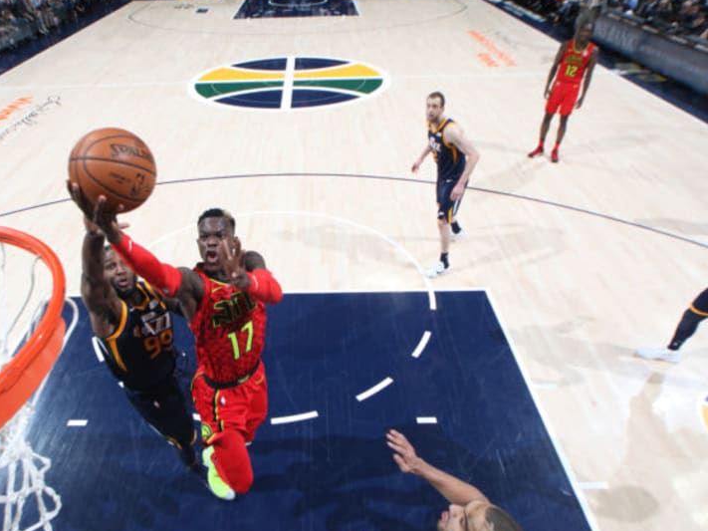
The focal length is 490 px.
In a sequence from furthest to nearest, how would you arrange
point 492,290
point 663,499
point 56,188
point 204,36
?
point 204,36 > point 56,188 > point 492,290 > point 663,499

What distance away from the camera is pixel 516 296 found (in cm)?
509

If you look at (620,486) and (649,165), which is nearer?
(620,486)

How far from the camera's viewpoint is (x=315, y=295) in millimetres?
4954

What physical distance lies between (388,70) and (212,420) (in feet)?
34.8

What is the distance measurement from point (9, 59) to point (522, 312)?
48.5 ft

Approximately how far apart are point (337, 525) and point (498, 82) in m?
10.1

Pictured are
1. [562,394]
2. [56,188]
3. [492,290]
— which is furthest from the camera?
[56,188]

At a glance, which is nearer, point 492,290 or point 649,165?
point 492,290

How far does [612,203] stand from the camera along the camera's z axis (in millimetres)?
6687

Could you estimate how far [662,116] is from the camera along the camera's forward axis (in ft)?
30.3

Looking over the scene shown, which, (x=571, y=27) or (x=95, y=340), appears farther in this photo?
(x=571, y=27)

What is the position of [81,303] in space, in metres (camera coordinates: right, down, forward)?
(-2.70, 0.37, 4.63)

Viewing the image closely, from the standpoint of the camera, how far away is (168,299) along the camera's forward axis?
259 cm

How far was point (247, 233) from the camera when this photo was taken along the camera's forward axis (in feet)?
19.1

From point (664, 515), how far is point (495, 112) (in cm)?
755

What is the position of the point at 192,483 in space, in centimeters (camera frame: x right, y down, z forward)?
(-110, 148, 327)

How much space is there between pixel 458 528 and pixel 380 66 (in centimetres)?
1153

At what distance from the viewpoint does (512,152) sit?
7.98 m

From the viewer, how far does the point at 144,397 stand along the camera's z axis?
2.77m

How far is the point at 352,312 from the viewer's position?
4.75m

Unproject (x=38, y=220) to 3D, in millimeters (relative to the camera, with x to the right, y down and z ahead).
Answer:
(-4054, -574, 5945)

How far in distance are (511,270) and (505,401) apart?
1.84 metres
